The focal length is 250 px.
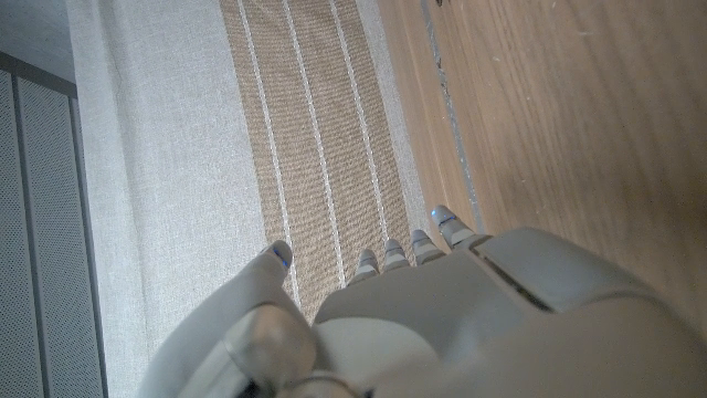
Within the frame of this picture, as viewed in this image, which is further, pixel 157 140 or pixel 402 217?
pixel 157 140

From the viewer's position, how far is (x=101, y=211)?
623 mm

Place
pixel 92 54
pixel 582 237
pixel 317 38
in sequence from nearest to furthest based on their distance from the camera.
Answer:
pixel 582 237 < pixel 317 38 < pixel 92 54

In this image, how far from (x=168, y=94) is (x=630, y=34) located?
2.611 ft

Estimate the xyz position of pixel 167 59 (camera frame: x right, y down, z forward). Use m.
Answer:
(-0.463, -0.345, 0.629)

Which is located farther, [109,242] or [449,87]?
[109,242]

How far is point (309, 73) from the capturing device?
1.903ft

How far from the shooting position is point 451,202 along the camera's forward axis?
35.2cm

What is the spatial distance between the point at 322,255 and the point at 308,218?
8.3cm

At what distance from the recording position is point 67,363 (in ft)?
3.385

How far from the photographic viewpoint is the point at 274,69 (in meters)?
0.591

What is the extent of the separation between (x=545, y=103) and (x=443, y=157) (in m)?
0.200

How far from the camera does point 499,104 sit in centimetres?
18.6

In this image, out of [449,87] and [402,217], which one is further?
[402,217]

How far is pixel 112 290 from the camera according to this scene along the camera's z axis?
60.3 cm

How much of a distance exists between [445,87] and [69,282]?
5.376 ft

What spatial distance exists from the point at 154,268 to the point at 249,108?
420 millimetres

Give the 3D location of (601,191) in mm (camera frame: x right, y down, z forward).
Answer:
(123, -6, 119)

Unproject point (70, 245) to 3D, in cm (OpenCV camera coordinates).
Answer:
(-127.4, 16.9, 112.7)

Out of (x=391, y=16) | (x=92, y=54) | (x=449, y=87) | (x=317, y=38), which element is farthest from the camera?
(x=92, y=54)

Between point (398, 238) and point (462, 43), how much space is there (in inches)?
14.53

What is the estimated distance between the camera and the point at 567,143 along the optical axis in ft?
0.433

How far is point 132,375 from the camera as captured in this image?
22.82 inches
